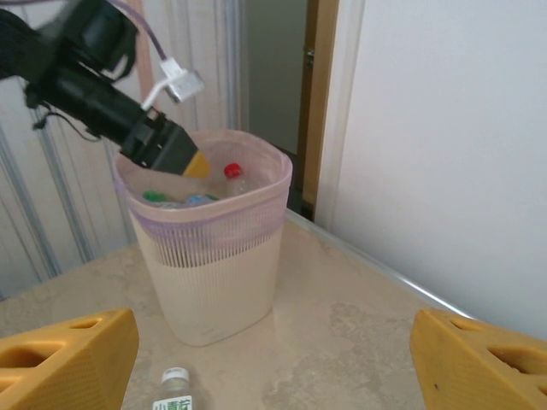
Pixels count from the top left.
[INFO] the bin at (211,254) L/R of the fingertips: left
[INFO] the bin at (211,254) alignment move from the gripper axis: left: 9 cm; down: 20 cm
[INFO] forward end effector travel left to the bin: 31 cm
